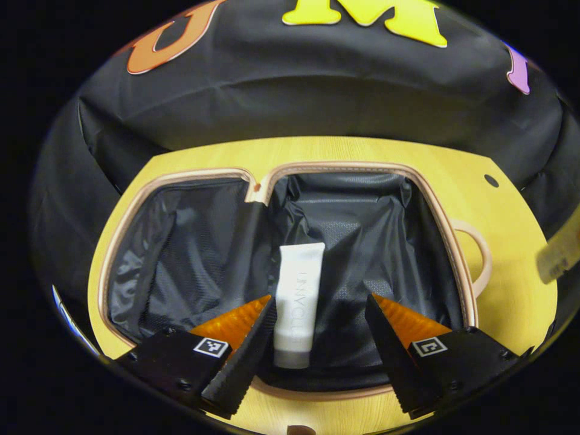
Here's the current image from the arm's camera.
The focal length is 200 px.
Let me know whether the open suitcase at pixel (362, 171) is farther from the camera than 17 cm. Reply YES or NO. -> YES.
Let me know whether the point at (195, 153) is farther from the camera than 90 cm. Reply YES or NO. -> NO.
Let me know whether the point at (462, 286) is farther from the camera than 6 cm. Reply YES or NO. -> YES.
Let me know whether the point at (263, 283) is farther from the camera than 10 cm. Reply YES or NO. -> YES.
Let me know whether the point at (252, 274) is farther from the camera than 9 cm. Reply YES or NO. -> YES.
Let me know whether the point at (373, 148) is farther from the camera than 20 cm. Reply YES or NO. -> YES.
